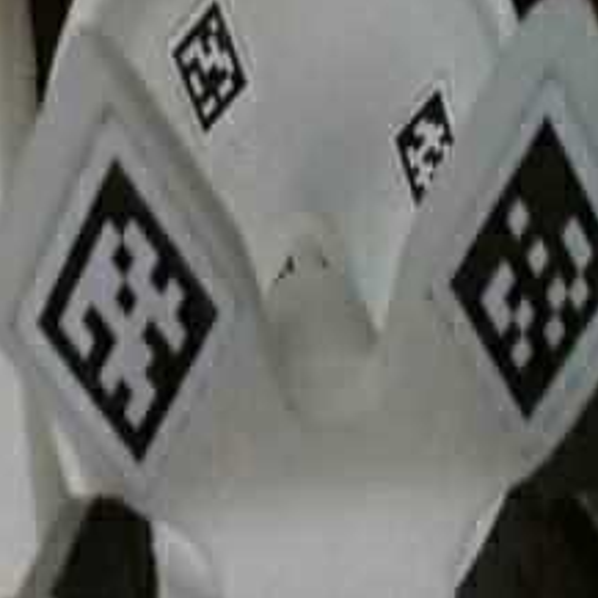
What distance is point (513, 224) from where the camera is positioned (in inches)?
2.64

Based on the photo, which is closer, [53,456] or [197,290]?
[197,290]

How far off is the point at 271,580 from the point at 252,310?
0.089 ft

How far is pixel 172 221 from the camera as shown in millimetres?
66

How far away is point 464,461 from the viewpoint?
7.3cm

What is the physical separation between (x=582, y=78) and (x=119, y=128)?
2.68 inches

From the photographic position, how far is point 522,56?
0.212ft

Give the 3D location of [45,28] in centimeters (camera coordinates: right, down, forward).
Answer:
(-9.4, -5.7, 16.3)

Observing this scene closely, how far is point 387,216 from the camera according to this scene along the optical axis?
183 millimetres

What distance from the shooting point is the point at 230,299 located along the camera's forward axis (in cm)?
6.8

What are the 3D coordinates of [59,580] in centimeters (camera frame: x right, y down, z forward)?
(-3.6, 2.4, 6.5)

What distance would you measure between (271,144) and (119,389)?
0.379 ft

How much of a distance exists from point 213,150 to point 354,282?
0.07 metres

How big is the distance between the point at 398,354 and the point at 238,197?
121 millimetres

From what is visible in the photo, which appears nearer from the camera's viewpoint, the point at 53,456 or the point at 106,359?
the point at 106,359

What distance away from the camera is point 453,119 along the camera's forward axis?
179mm

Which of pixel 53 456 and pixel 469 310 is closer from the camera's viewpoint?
pixel 469 310

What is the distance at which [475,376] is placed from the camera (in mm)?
71

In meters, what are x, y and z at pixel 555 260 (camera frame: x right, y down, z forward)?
(0.040, -0.003, 0.068)

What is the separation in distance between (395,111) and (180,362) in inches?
5.19

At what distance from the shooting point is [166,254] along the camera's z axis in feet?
0.22
